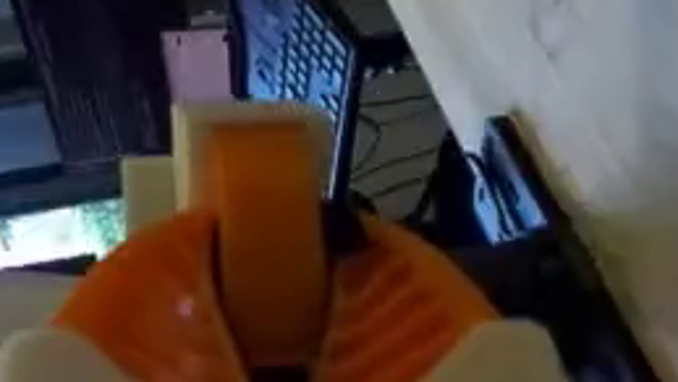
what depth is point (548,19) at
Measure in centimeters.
Around 43.6 centimeters.
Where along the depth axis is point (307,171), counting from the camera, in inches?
The camera is 7.0 inches from point (307,171).
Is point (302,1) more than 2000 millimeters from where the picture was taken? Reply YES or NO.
NO
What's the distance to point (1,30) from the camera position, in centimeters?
Roughly 257.4 centimeters from the viewpoint.
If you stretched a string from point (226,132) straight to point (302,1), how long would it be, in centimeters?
It's about 78.6 centimeters.
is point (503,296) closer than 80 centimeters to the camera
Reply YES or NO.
YES
